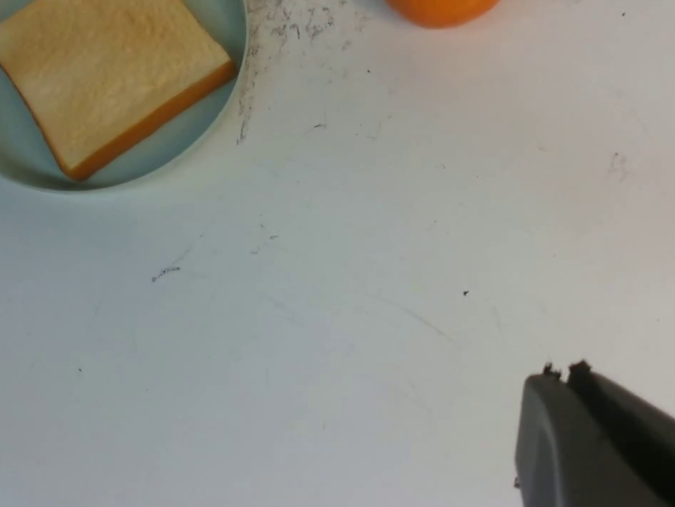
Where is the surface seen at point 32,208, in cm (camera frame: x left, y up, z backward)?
(18.5, 2.7, -38.5)

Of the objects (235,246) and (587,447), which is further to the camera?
(235,246)

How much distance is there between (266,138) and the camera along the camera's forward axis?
0.385 metres

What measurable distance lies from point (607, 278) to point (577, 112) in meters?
0.095

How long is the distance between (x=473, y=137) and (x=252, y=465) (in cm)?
21.7

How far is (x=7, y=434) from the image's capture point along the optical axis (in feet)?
1.142

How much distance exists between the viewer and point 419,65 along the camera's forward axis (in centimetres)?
38.9

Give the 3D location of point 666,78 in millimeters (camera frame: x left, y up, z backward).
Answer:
(-182, 97, -369)

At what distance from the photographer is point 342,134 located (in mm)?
381

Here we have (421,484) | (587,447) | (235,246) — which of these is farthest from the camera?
(235,246)

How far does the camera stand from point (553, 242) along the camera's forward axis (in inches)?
13.77

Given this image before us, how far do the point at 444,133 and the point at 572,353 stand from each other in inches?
5.47

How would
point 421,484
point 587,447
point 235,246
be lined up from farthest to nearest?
1. point 235,246
2. point 421,484
3. point 587,447

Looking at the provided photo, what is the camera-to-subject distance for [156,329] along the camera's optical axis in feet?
1.173

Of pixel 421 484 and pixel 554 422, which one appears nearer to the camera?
pixel 554 422

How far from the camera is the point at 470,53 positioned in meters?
0.387

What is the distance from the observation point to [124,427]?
1.126 feet

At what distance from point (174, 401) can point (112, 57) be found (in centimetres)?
19.9

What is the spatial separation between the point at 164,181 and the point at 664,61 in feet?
0.961

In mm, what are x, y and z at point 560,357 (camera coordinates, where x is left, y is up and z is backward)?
(-113, -53, -332)

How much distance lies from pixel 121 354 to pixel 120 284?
0.041m

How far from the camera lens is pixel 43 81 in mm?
372

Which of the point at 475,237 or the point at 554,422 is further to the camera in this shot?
the point at 475,237
